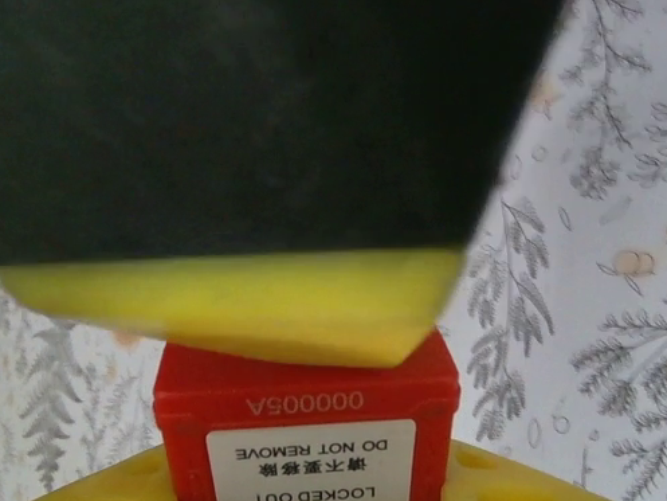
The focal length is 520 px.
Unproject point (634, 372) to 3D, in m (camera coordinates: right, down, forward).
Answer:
(0.114, 0.046, 0.202)

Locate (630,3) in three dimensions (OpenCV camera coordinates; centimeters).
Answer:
(12.6, -10.5, 23.6)

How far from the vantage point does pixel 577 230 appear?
226 mm

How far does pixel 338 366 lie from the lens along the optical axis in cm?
6.5

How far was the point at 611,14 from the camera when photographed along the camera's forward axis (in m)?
0.239

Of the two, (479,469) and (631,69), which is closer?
(479,469)

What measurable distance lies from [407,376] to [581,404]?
176mm

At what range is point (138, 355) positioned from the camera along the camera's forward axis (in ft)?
1.215

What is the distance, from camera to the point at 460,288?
24.7 cm

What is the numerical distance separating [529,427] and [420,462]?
17.0 cm

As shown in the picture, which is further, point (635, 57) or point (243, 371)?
point (635, 57)

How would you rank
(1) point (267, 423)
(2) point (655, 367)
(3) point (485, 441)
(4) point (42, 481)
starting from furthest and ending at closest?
(4) point (42, 481), (3) point (485, 441), (2) point (655, 367), (1) point (267, 423)

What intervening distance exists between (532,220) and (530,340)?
2.07 inches

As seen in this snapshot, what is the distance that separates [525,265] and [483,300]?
0.023m

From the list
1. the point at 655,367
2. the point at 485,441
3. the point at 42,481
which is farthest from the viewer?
the point at 42,481

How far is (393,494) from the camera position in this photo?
7.0 cm

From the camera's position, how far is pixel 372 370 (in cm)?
6.5

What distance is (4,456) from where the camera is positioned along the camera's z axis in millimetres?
450

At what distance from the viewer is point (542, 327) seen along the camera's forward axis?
22.4 cm

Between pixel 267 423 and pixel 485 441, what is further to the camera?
pixel 485 441

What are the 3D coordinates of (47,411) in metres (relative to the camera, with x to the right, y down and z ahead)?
(-0.245, 0.138, 0.424)
